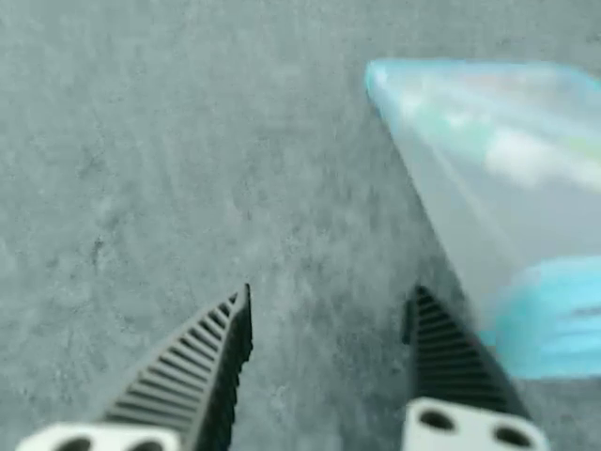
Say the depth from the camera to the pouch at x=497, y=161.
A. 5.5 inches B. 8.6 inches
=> B
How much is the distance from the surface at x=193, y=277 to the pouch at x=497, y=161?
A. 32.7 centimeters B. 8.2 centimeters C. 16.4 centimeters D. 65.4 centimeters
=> C
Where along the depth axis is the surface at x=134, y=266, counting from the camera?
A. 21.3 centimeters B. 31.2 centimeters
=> A
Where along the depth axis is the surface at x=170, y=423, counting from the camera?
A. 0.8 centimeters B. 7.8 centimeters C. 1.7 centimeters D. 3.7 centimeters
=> B
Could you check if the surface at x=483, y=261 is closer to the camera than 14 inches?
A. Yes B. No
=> A
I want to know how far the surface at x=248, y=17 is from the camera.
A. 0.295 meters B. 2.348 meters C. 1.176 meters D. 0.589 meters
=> A
